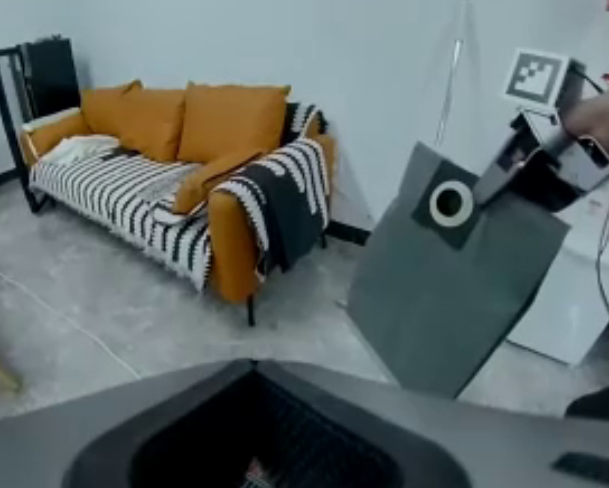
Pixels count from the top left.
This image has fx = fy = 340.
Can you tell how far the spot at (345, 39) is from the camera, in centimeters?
115.1 centimeters.
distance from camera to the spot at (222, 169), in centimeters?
102.9 centimeters.
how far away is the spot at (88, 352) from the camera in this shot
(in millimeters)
1057 millimeters.
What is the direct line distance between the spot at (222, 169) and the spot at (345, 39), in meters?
0.695 meters.
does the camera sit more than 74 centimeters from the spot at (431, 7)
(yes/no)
Yes.
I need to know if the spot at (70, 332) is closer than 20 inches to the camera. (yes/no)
No.
